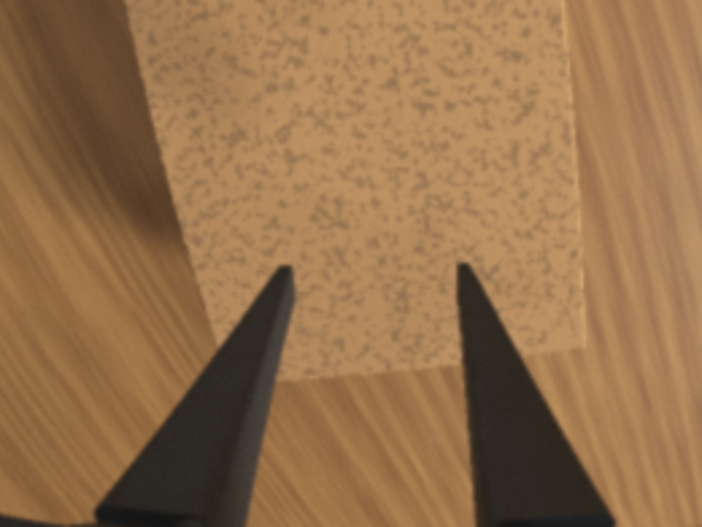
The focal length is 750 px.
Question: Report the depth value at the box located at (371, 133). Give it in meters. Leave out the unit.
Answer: 0.181

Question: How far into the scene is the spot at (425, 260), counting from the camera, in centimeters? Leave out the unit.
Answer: 19.8

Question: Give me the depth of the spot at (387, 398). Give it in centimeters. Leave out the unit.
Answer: 29.4

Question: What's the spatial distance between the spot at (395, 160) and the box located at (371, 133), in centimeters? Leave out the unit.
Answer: 0.9

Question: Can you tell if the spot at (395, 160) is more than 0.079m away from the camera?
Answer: yes

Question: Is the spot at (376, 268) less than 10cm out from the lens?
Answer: no

